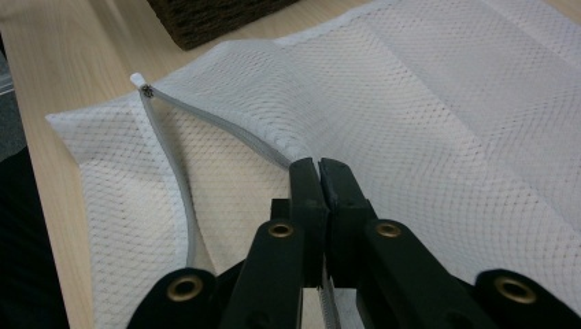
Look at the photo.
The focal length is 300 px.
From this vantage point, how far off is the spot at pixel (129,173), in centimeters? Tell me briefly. Looks like 23.9 centimetres.
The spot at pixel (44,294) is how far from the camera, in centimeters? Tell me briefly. Maybe 25.7 centimetres.
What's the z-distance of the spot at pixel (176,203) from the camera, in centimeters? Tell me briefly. Maybe 22.5 centimetres.
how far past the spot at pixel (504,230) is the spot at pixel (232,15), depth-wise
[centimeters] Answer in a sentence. That's about 9.1 centimetres.
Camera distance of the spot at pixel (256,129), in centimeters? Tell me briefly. About 18.4 centimetres.
